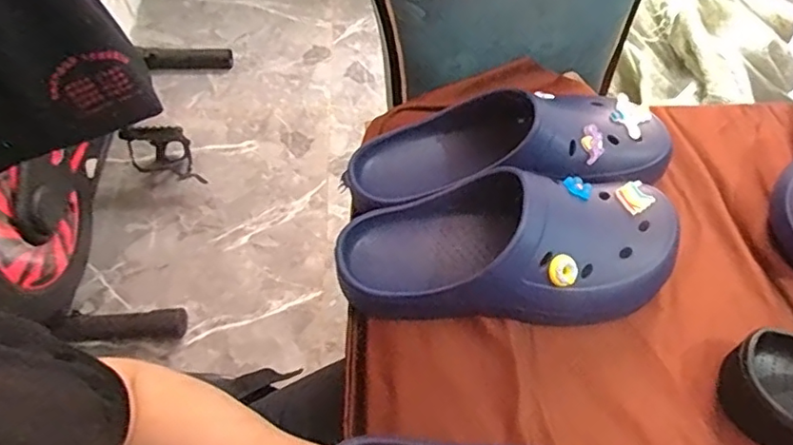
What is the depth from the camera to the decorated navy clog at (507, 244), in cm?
47.4
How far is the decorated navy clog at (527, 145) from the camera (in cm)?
52.6
